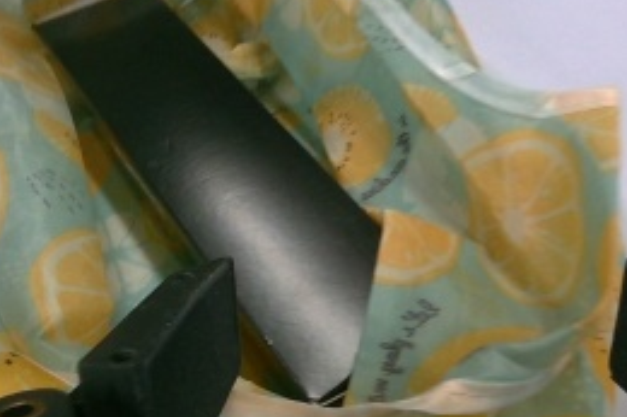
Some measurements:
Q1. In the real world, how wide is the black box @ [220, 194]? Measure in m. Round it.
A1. 0.05m.

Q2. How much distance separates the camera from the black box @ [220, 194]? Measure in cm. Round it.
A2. 16cm.

